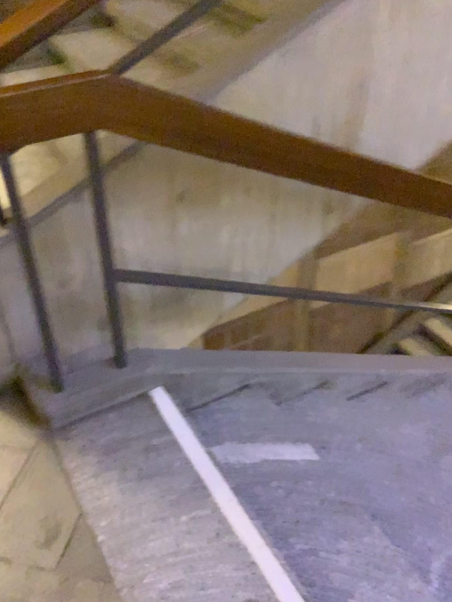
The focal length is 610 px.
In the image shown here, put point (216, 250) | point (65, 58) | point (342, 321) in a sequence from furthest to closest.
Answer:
point (65, 58) > point (342, 321) > point (216, 250)

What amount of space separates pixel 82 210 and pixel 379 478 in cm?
125

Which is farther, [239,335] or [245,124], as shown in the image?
[239,335]

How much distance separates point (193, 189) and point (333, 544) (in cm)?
106

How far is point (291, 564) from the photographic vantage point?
1.57 meters

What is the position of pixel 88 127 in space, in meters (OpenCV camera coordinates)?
(-0.31, -0.39, 1.35)

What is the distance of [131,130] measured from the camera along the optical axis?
4.60 feet

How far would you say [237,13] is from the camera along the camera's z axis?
2855mm

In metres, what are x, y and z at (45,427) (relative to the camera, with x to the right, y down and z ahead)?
(-0.51, 0.36, 1.73)

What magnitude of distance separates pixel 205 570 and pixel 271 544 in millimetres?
252

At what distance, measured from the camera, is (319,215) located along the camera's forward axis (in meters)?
2.15

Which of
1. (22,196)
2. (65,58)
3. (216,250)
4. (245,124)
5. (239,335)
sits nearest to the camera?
(245,124)

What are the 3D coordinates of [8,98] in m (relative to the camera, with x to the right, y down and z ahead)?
(-0.45, -0.42, 1.25)

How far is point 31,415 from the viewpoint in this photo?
1.77 metres

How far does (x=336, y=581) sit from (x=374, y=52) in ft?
4.92

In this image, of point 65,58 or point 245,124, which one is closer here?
point 245,124

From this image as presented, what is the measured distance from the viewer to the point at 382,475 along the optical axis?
2006 mm

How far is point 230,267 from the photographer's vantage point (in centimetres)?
205

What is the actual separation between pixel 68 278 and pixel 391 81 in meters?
1.20

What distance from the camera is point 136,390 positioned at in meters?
1.83

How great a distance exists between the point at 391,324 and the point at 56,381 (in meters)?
1.38

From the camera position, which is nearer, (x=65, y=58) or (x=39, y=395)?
(x=39, y=395)

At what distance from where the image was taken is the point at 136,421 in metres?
1.76
